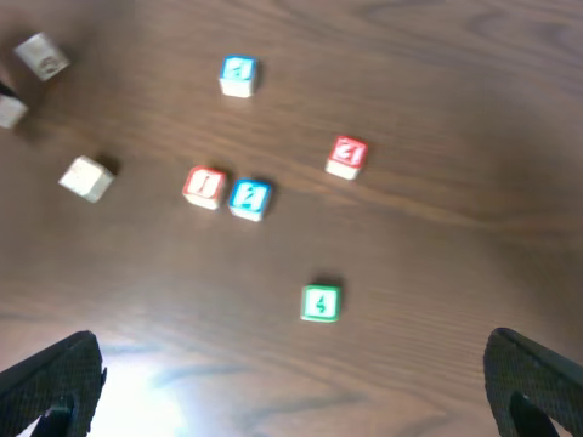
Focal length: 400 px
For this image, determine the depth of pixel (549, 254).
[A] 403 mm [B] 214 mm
A
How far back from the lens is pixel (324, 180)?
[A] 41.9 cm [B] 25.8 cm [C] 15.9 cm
A
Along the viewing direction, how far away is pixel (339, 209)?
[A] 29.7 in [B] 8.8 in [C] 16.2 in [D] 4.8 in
C
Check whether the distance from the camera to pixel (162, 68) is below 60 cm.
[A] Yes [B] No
A
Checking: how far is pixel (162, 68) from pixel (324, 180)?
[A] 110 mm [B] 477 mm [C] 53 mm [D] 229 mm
D
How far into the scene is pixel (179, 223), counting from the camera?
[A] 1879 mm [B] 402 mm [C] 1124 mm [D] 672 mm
B
